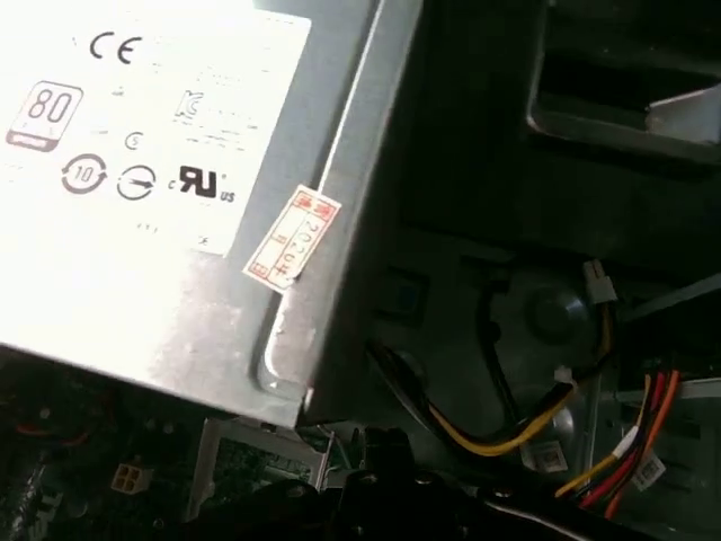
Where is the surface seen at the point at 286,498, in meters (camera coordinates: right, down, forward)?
(-0.017, 0.050, 0.101)

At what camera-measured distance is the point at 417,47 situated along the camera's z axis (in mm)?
76

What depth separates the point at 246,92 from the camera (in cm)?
6.9

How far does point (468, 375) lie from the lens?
20.6 centimetres

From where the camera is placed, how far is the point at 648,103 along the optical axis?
0.075 metres

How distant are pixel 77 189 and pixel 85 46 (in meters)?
0.026

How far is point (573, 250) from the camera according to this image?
203mm

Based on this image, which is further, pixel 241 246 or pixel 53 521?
pixel 53 521

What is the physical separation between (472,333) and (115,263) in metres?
0.176

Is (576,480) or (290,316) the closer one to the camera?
(290,316)

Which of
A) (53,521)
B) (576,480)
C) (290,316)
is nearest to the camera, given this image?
(290,316)

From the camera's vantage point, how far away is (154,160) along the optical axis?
0.065 m

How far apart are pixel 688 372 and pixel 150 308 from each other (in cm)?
16.6

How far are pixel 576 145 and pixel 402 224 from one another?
0.159m

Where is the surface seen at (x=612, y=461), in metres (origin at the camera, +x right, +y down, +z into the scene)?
(0.084, 0.062, 0.148)

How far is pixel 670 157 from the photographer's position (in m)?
0.065

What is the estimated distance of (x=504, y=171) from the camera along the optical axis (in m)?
0.161

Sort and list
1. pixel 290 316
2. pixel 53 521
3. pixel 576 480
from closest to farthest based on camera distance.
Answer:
pixel 290 316, pixel 576 480, pixel 53 521

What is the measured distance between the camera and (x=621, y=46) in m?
0.072

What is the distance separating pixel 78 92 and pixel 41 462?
7.15 inches

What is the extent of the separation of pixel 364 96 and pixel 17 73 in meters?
0.056

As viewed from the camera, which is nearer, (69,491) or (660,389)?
(660,389)

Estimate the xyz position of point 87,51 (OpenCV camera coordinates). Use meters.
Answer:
(-0.044, -0.037, 0.072)
